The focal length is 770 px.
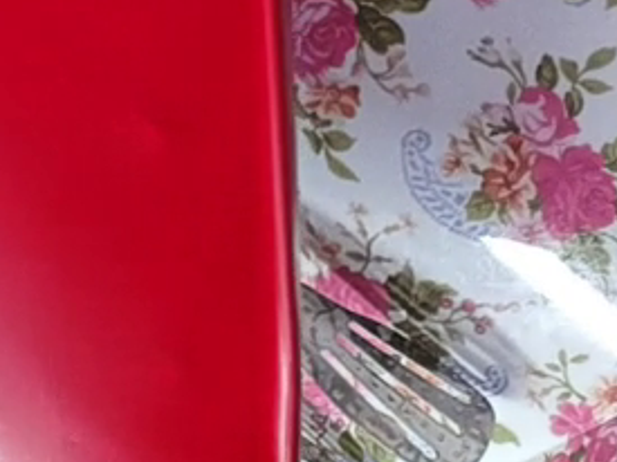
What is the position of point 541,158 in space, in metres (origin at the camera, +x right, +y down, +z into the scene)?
(0.061, -0.018, 0.195)

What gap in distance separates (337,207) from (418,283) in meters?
0.03

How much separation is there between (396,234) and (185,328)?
0.12m

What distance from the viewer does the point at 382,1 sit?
0.20 metres

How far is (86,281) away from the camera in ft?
0.39

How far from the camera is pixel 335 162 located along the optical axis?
0.741 feet

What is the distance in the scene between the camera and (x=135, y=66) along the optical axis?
0.381ft

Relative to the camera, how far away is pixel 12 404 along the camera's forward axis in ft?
0.41

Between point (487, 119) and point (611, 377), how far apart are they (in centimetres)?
8.2

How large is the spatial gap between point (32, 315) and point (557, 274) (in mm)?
140

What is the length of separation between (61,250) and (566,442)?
16.6 cm

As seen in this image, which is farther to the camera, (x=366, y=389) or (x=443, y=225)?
(x=366, y=389)

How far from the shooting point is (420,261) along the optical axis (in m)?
0.22

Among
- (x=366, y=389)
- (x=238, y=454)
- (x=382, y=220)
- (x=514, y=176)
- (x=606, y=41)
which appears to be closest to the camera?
(x=238, y=454)

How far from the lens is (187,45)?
0.375 feet

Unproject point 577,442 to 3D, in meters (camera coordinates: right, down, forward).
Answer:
(0.080, 0.065, 0.216)

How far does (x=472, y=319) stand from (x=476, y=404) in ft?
0.10

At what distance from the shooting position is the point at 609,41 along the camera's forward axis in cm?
17.5

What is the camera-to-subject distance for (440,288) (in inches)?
8.79

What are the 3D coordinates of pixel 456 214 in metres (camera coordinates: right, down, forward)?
(0.041, -0.004, 0.213)

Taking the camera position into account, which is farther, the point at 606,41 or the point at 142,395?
the point at 606,41

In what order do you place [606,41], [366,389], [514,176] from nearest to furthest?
[606,41], [514,176], [366,389]

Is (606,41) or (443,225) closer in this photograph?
(606,41)
